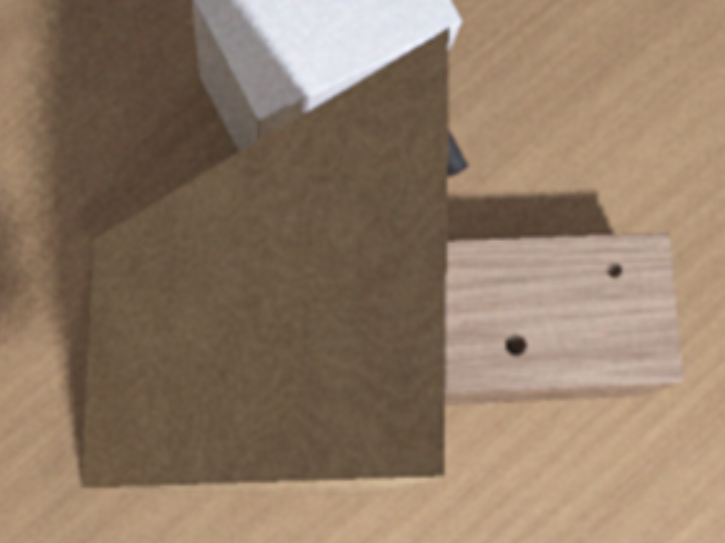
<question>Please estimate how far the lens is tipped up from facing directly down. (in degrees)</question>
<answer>about 14 degrees</answer>
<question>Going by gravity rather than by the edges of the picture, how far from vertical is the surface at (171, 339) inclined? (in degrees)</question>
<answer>about 27 degrees</answer>
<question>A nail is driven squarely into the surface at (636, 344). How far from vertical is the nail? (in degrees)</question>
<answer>about 0 degrees</answer>
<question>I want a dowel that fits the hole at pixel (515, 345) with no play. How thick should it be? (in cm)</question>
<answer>about 0.7 centimeters</answer>
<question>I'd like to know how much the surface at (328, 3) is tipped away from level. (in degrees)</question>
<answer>about 0 degrees</answer>
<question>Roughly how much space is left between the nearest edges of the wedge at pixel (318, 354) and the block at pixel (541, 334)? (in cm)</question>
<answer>about 2.0 centimeters</answer>
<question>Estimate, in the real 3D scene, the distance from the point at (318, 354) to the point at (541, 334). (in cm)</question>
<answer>about 12.5 centimeters</answer>
